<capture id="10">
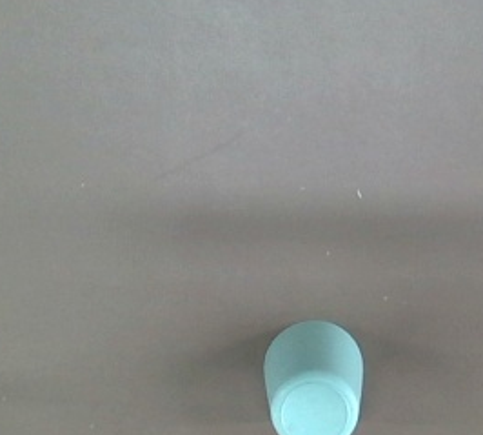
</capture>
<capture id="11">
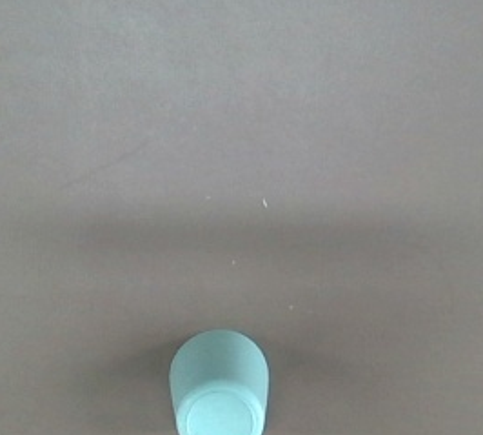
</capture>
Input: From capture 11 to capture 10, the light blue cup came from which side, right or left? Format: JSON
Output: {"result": "left"}
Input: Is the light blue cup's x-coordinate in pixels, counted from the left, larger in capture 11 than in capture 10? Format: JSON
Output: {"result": "no"}
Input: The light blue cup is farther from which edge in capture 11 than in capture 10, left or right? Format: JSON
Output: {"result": "right"}
